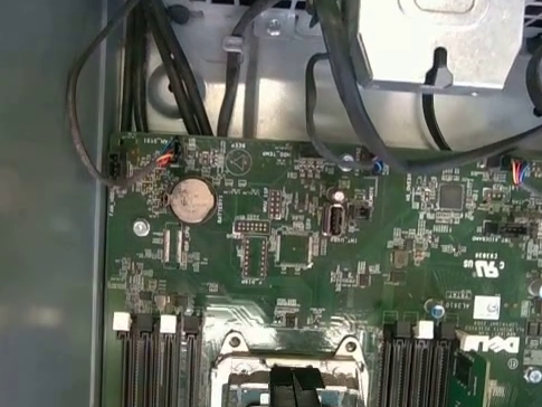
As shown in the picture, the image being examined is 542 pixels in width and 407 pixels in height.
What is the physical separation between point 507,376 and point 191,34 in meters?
0.235

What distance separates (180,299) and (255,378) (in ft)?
0.169

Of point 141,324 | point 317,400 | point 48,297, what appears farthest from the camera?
point 141,324

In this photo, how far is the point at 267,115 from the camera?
0.226 m

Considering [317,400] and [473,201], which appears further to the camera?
[473,201]

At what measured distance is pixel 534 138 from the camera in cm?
20.3

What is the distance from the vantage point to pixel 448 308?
8.57 inches

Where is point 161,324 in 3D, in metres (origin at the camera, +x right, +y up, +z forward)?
(-0.048, -0.054, 0.193)

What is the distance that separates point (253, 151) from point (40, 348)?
0.120 meters

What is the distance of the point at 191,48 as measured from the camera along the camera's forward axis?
0.225 meters

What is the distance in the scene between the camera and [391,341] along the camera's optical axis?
0.698 feet

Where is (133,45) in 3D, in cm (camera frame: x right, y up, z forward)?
(-6.8, 7.9, 22.1)

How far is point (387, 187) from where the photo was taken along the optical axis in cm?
21.5

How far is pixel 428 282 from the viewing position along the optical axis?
0.217m

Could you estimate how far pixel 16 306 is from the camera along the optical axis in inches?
5.33

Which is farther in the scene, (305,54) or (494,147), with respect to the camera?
(305,54)

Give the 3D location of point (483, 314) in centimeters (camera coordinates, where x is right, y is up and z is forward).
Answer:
(10.6, -5.5, 21.9)

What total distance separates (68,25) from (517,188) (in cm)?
21.2

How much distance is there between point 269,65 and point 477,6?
0.372 feet

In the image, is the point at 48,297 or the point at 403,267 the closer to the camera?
the point at 48,297

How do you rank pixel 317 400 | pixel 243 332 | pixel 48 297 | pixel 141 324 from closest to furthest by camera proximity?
1. pixel 317 400
2. pixel 48 297
3. pixel 141 324
4. pixel 243 332

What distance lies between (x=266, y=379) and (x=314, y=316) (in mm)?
37

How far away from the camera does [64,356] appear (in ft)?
0.569
